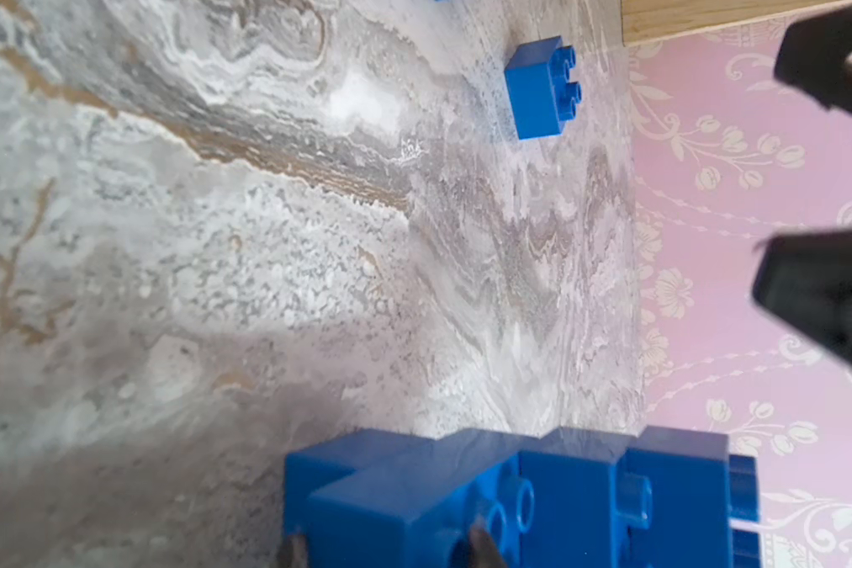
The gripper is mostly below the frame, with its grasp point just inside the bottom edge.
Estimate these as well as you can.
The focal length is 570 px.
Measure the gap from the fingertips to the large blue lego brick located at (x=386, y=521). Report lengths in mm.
Roughly 15 millimeters.
